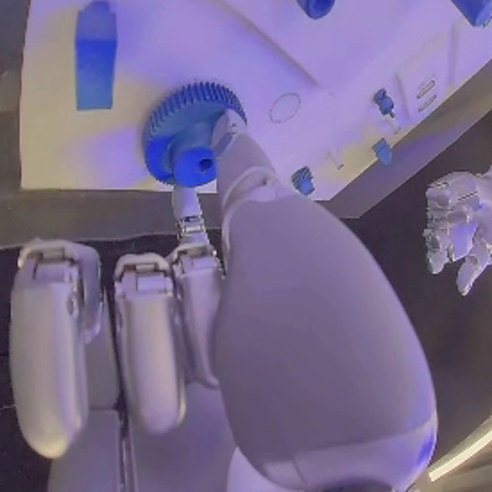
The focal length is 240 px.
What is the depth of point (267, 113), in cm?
15.0
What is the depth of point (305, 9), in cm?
7.0
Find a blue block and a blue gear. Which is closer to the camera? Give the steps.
Blue block: at (95, 42), depth: about 5.0 cm
Blue gear: at (176, 138), depth: about 11.6 cm
Comparison: 5.0 < 11.6
Answer: blue block
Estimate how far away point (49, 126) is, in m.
0.084
